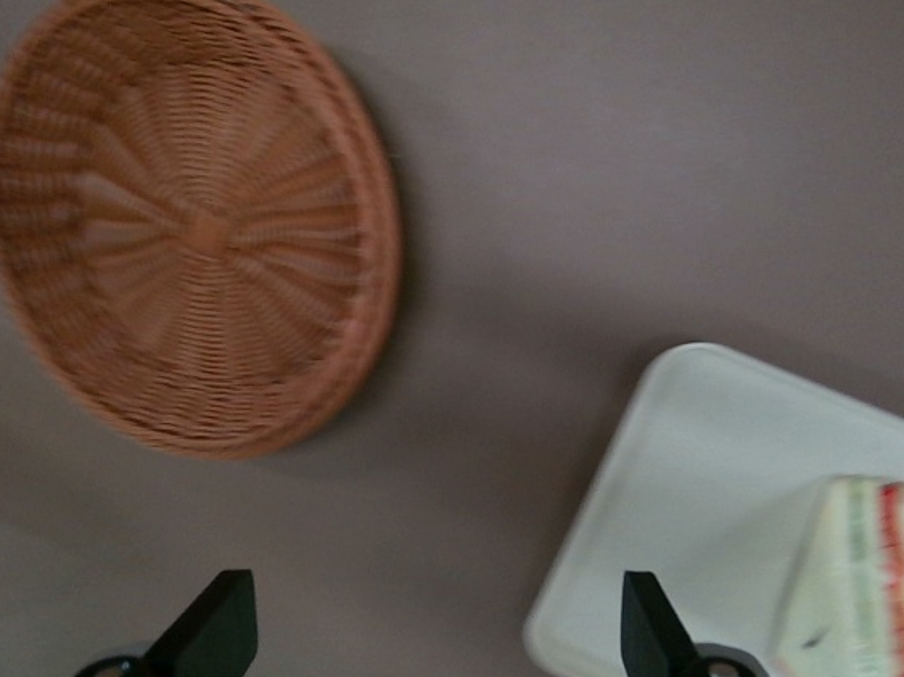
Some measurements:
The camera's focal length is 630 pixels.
lateral/vertical alignment correction for the sandwich at 864,587
(in m) Just the number. Count right and down as positive.
+0.257, +0.122
In gripper-forward terms, how far away is the sandwich at 864,587 from the tips? (in m) Just the number.
0.221
I'm aiming for the basket at 189,225: left or right from here?
left
How far in front of the tool tip does the basket at 189,225 sit along the gripper's pointing direction, ignoring sideways offset? (in m) Just the number.
0.285
If the end effector travels 0.6 m straight along where it's pointed, does it stop short of the tray at 695,468?
No
